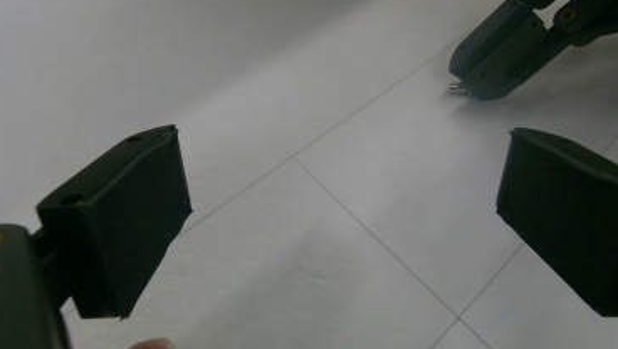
**Question:** Tell me the distance from the camera to the screw at pixel (455, 91). Roughly is fine.
**Answer:** roughly 19 centimetres

**Question:** Tell me the distance from the camera to pixel (225, 41). Roughly is fine.
**Answer:** roughly 21 centimetres

**Question:** Tell me the distance from the camera to pixel (412, 324). Roughly is fine.
**Answer:** roughly 13 centimetres

**Question:** Tell me the distance from the camera to pixel (291, 116). Roughly is fine.
**Answer:** roughly 18 centimetres

